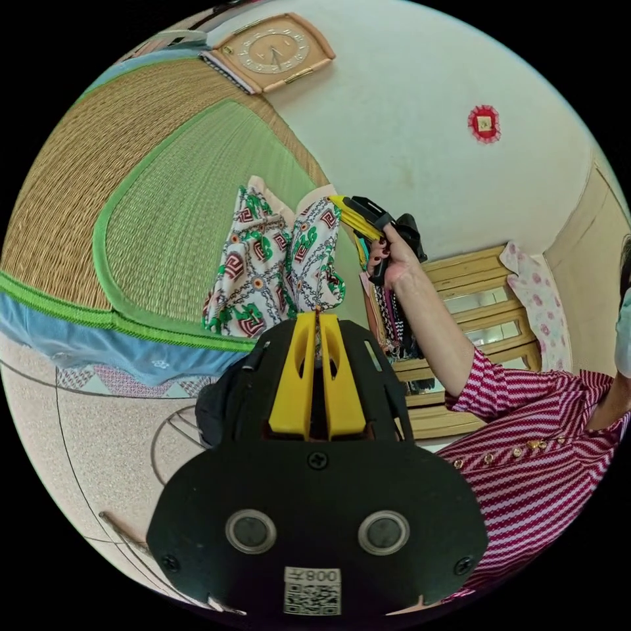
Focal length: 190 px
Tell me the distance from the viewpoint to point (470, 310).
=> 65.7 inches.
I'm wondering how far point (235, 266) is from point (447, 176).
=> 64.7 inches.
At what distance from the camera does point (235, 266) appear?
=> 10.4 inches.
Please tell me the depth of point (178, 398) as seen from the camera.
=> 24.4 inches.
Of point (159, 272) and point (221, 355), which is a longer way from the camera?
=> Point (221, 355).
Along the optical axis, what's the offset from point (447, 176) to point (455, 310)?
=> 33.4 inches.
